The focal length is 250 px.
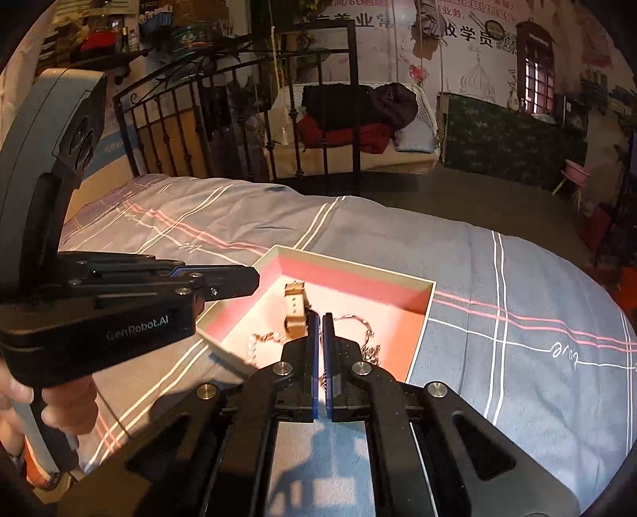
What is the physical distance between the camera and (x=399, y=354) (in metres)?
0.218

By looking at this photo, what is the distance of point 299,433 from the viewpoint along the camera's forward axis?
0.166 metres

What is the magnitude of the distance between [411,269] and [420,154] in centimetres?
119.2

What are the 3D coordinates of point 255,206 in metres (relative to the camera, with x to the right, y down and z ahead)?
(-0.131, -0.107, 0.503)

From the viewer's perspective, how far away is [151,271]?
122mm

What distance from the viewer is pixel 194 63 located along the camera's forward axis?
0.712 metres

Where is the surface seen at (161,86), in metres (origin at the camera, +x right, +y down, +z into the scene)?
(-0.740, -0.809, 0.768)

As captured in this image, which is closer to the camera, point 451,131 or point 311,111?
point 311,111

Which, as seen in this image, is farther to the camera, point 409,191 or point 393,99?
point 409,191

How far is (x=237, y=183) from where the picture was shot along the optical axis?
587mm

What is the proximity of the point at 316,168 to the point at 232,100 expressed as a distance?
0.888m

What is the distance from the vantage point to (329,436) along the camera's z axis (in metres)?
0.163

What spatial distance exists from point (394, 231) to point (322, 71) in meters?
2.450

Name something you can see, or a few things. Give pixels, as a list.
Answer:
- thin silver chain [367,327]

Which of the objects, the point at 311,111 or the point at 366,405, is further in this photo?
the point at 311,111

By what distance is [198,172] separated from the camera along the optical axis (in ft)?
3.459

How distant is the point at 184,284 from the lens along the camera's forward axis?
94 mm

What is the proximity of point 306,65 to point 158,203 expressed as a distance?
2.175 meters
